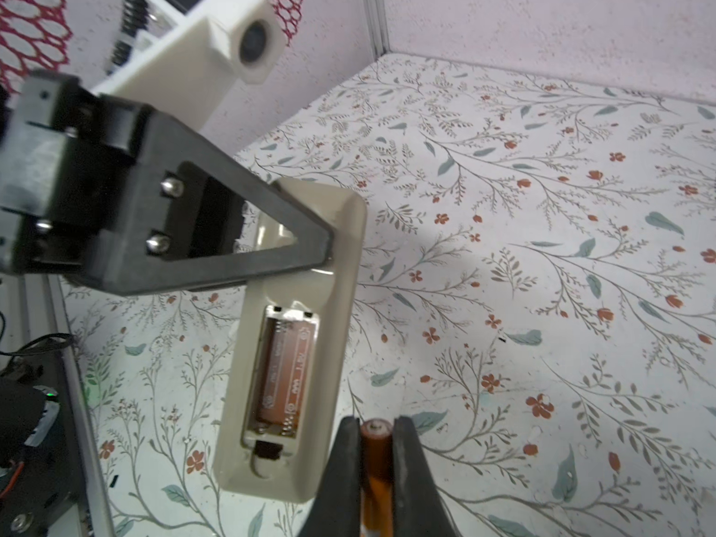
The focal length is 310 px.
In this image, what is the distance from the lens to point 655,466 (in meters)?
0.185

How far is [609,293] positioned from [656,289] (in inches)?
1.41

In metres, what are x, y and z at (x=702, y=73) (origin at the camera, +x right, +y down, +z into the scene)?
(0.448, -0.237, 0.366)

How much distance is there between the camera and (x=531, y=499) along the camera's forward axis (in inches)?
7.61

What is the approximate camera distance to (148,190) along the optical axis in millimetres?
119

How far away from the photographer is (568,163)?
1.142ft

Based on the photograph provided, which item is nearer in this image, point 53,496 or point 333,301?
point 333,301

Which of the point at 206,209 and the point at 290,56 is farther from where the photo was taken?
the point at 290,56

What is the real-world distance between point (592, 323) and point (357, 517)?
0.260 meters

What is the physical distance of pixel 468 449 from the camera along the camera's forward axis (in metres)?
0.218

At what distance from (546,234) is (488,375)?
152 mm

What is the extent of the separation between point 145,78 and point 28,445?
34.1 cm

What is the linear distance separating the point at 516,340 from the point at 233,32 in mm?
267

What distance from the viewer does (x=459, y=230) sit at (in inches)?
13.07

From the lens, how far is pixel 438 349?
26.4 cm

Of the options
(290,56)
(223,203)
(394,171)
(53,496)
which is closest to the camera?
(223,203)

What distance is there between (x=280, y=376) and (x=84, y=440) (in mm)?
287

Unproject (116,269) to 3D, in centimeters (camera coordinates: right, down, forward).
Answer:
(-8.6, 0.0, 11.7)

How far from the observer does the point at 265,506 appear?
0.763 feet

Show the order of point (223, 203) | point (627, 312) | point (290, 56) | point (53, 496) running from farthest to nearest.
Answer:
point (290, 56) → point (53, 496) → point (627, 312) → point (223, 203)

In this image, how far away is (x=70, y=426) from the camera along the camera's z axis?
310 millimetres

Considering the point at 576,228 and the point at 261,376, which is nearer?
the point at 261,376

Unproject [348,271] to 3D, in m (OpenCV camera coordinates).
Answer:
(-0.004, 0.001, 0.140)
